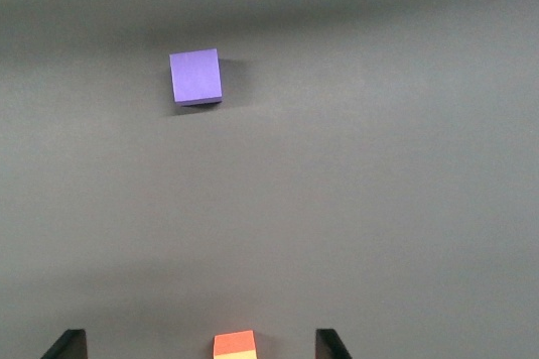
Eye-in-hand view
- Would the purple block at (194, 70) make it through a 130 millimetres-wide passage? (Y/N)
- Y.
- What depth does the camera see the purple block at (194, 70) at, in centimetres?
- 50.3 centimetres.
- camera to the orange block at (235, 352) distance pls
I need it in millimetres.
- 556 millimetres.
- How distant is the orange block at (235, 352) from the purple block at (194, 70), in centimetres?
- 39.2 centimetres.
